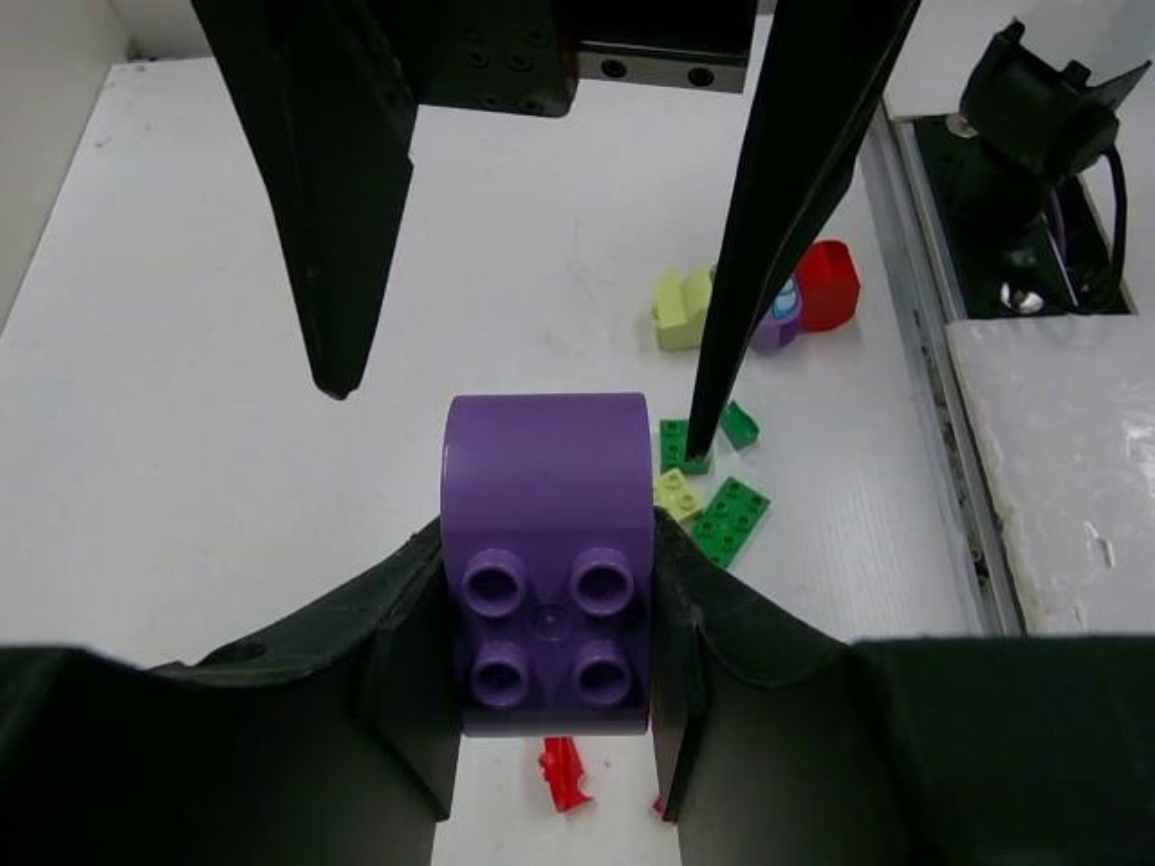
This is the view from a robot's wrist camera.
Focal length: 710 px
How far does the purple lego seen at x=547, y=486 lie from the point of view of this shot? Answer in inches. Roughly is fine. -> 4 in
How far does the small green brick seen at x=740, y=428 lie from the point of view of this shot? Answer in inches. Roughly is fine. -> 18 in
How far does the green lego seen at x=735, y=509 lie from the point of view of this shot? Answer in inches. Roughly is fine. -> 18 in
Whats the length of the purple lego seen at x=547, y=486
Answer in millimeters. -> 56 mm
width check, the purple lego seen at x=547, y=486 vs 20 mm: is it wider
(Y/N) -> Y
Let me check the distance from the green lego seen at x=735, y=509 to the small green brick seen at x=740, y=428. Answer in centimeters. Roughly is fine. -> 6 cm
